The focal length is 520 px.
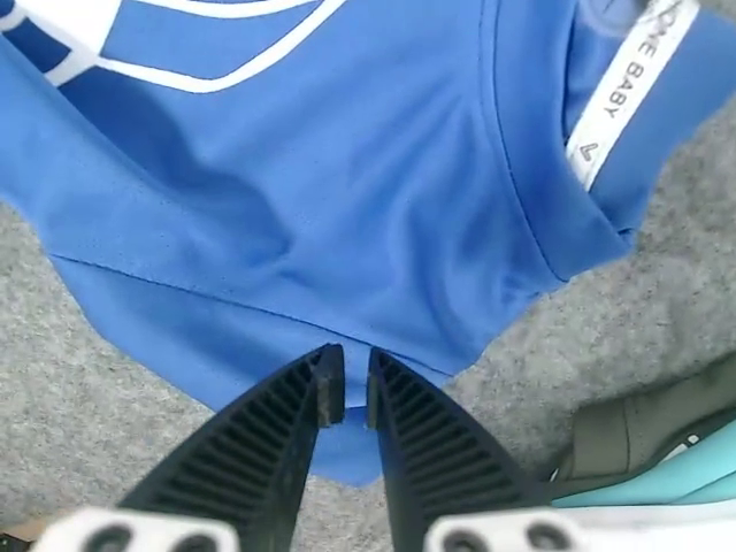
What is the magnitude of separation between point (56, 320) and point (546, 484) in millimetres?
199

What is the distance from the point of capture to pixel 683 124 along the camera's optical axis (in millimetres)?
136

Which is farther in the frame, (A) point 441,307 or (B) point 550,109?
(A) point 441,307

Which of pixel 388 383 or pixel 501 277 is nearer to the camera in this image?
pixel 388 383

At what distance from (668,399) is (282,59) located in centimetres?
17.0

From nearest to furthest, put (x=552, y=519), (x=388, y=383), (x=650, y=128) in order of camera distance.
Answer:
(x=552, y=519), (x=388, y=383), (x=650, y=128)

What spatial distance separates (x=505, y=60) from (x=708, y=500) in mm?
153

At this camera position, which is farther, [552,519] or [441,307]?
[441,307]

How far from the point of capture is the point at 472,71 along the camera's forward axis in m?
0.145

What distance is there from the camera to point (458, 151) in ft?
0.510

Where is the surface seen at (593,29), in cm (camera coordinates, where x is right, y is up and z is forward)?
(5.4, 6.2, 13.0)

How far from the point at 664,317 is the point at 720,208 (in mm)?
41

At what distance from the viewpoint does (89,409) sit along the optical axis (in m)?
0.217

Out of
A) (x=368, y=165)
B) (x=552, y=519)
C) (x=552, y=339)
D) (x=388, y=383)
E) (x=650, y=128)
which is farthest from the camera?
(x=552, y=339)

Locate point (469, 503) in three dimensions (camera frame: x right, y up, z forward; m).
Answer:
(0.014, -0.036, 0.083)

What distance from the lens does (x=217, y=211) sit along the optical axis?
164 mm

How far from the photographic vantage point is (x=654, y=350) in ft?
0.609

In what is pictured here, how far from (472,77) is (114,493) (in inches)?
9.31

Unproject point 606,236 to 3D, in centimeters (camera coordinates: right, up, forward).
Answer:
(6.7, 1.2, 15.2)

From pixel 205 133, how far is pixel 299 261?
0.049m

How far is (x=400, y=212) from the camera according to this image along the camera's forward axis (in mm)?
165

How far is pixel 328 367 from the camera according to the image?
0.121 meters

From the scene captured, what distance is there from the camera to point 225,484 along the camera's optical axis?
0.085 metres
